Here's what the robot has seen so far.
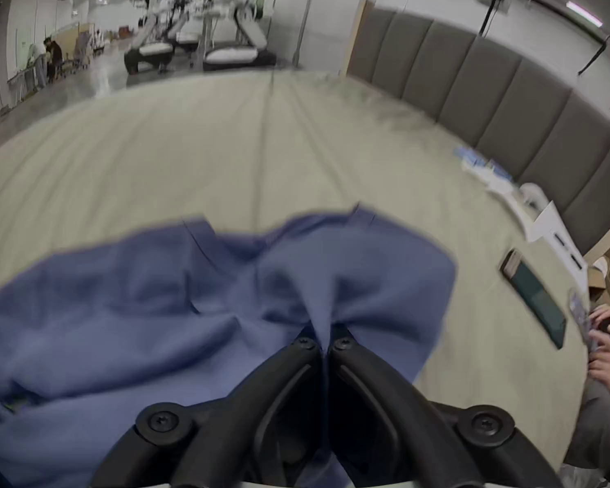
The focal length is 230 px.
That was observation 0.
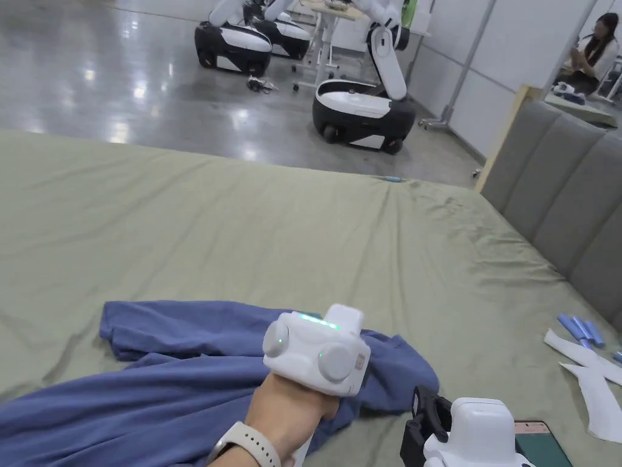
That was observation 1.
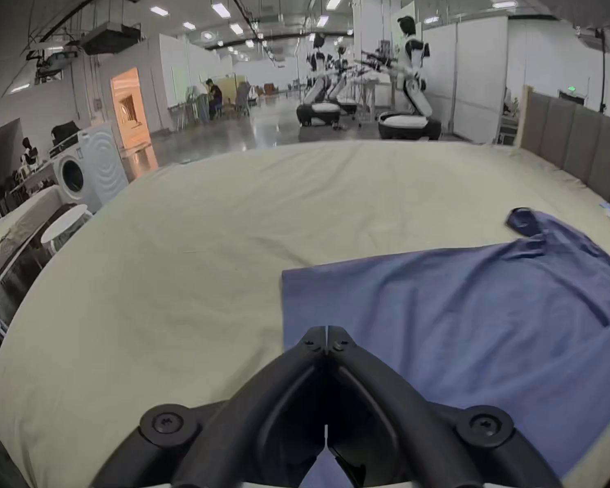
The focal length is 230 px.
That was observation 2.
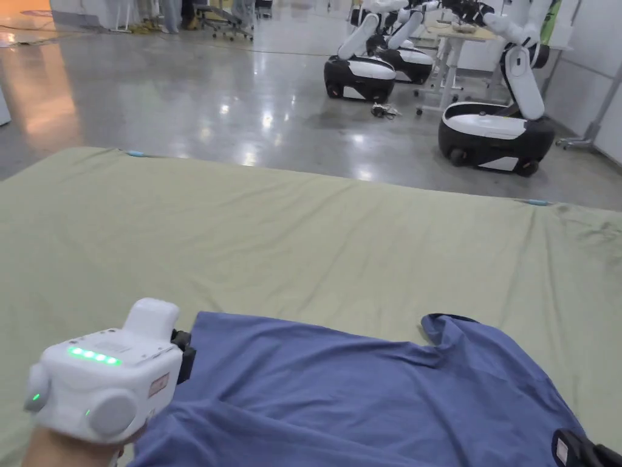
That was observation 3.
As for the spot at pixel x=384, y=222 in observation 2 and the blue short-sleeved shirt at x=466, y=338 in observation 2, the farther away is the spot at pixel x=384, y=222 in observation 2.
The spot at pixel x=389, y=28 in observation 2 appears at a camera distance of 3704 millimeters.
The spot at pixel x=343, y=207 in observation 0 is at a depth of 234 millimeters.
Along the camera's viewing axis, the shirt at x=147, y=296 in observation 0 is 129 millimeters out.
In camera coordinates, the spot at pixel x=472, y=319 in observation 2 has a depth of 209 millimeters.
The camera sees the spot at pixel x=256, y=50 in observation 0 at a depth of 1662 millimeters.
